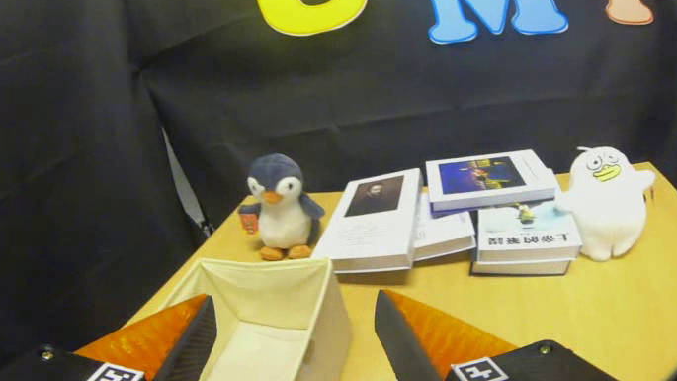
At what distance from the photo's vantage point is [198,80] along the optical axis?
0.89 m

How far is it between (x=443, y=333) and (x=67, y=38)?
1141 mm

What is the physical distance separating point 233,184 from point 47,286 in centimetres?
74.6

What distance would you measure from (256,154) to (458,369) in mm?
966

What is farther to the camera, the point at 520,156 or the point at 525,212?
the point at 520,156

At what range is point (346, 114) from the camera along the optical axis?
83.4 cm

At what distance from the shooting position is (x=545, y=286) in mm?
407

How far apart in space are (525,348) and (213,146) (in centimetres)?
106.4

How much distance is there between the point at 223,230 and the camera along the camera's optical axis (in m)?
0.84

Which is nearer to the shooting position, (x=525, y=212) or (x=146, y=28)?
(x=525, y=212)

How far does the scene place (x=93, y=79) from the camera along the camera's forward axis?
0.74 meters

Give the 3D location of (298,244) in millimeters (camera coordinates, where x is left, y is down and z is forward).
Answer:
(79, 128, 653)

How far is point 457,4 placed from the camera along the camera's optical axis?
0.60 m

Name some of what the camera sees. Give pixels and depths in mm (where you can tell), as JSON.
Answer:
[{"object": "storage box", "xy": [269, 358], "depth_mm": 432}, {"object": "penguin plush", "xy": [281, 207], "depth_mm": 604}, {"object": "white duck plush", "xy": [606, 202]}, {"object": "wooden counter", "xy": [621, 317]}]

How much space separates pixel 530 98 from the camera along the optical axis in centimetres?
66.3

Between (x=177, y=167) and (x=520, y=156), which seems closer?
(x=520, y=156)

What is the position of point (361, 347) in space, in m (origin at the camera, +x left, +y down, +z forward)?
(-0.041, 0.262, 0.422)

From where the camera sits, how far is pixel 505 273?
0.46m
